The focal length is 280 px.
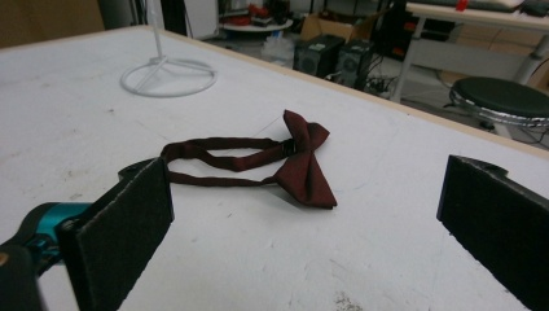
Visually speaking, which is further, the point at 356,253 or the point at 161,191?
the point at 356,253

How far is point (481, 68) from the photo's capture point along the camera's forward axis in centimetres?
156.4

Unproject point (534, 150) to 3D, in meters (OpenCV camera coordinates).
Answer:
(0.331, -0.005, 0.356)

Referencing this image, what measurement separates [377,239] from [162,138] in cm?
23.3

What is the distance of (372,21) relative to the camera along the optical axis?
2470 mm

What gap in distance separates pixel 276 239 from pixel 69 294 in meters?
0.134

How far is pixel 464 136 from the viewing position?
0.344 m

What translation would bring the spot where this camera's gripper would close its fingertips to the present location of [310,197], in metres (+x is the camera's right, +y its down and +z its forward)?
(0.020, 0.028, 0.117)

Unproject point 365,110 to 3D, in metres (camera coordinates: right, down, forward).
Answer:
(0.124, -0.060, 0.381)

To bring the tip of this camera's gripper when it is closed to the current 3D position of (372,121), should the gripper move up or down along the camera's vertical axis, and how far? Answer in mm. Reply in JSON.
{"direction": "up", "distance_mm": 50}

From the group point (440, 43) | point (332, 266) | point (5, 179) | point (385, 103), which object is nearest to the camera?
point (332, 266)

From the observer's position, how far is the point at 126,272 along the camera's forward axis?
66 mm

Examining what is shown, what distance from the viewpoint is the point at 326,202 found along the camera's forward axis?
0.755 feet

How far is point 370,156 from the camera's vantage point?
300mm

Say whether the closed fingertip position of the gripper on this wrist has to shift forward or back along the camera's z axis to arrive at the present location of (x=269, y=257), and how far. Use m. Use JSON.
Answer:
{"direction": "forward", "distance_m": 0.085}

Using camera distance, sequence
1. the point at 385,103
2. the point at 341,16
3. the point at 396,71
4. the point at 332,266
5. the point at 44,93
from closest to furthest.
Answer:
the point at 332,266 → the point at 44,93 → the point at 385,103 → the point at 396,71 → the point at 341,16

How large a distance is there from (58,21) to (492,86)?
2176 mm

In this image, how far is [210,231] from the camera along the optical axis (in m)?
0.211

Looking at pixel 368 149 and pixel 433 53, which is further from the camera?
pixel 433 53

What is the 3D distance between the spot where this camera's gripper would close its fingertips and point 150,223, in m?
0.057

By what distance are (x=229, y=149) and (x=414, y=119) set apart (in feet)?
0.812

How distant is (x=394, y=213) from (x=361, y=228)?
3.7 cm

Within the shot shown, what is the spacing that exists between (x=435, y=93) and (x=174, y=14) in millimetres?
1824

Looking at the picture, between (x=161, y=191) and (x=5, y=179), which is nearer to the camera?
(x=161, y=191)

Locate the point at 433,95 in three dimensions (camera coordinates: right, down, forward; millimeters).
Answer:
(1146, -431, 2022)

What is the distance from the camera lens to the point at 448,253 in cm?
20.9

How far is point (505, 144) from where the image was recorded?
1.120 ft
